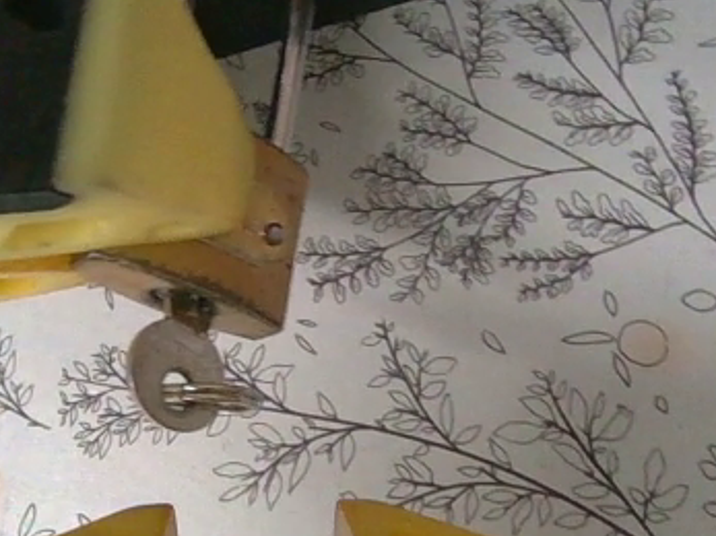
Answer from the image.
(1) If you measured from the camera, would point (217,112) or point (48,469) be closer?
Solution: point (217,112)
(2) I'd like the distance from the camera to point (663,411). No need to be exact.
Solution: about 6 inches
(3) How far is point (529,534) from where the picture was taken? No need to be exact.
Solution: about 6 inches
(4) Is point (582,273) nearer the camera than point (145,242), or is it the reverse?
Solution: point (145,242)
